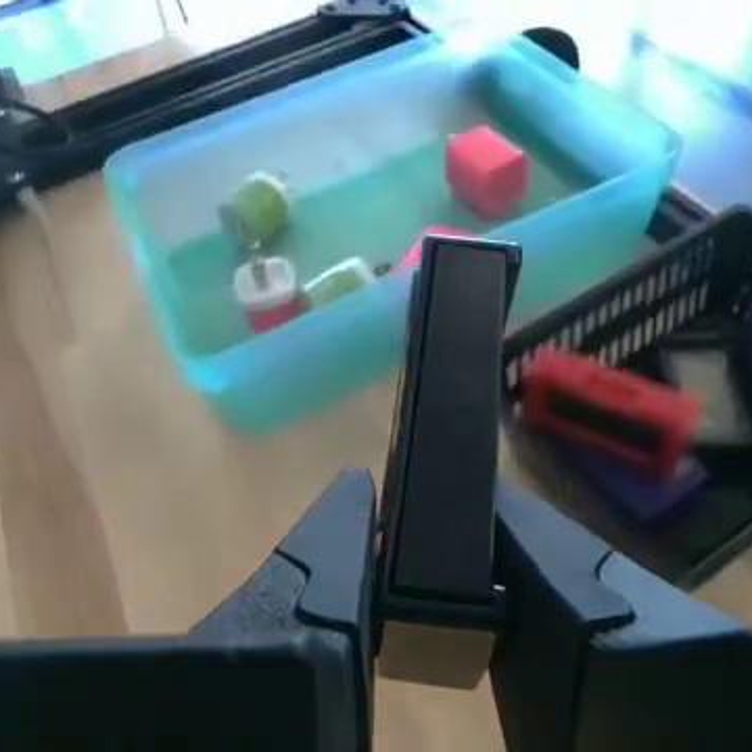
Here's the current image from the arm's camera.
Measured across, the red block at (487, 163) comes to 5.4 cm.
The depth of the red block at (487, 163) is 37.7 cm.
